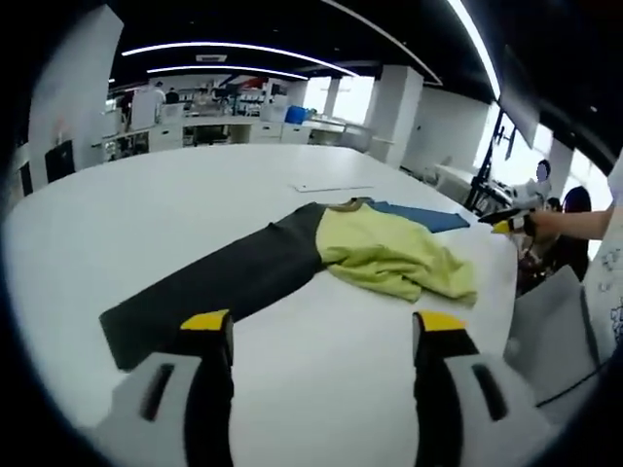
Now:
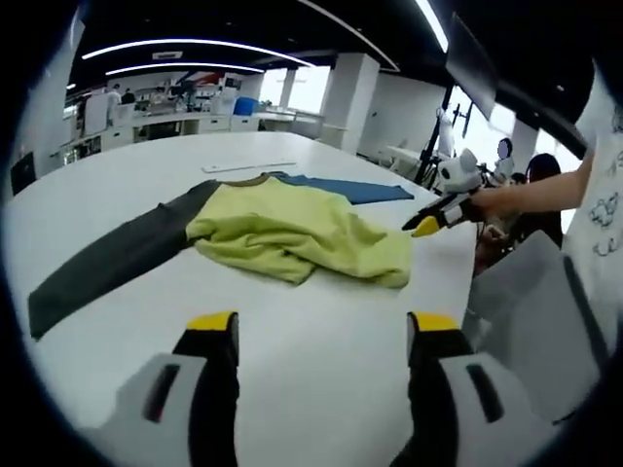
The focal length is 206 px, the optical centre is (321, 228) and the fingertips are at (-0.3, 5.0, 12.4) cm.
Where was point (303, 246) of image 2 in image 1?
[416, 273]
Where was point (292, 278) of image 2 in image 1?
[411, 298]
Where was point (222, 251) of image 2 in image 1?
[357, 276]
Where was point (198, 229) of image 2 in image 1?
[331, 255]
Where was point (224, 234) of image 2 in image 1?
[354, 261]
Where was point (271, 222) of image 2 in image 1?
[391, 252]
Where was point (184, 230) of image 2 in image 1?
[319, 255]
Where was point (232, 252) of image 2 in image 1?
[365, 277]
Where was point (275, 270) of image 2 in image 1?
[400, 292]
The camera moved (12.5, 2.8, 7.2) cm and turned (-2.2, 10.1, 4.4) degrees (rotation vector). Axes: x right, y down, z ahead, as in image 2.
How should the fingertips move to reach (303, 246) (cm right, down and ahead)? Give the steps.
Match in image 1: (416, 273)
Lens distortion: too large to triangulate
Estimated depth ≈ 25.2 cm
Right of the camera = (x − centre x) × depth / focal length = (303 − 321) × 25.2 / 206 = -2.2 cm
Down from the camera = (y − centre y) × depth / focal length = (246 − 228) × 25.2 / 206 = 2.2 cm
From the fingertips = (right, down, depth) − fingertips = (-2.2, 2.2, 25.2) − (-0.3, 5.0, 12.4) = (-1.9, -2.8, 12.8) cm
Between the fingers? no
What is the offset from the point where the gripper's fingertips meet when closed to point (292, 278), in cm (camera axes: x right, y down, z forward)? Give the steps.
Match in image 1: (411, 298)
Lens distortion: too large to triangulate
Estimated depth ≈ 22.4 cm
Right of the camera ≈ -3.2 cm
Down from the camera ≈ 5.6 cm
From the fingertips = (right, down, depth) − fingertips = (-3.2, 5.6, 22.4) − (-0.3, 5.0, 12.4) = (-2.9, 0.6, 10.0) cm
Between the fingers? no
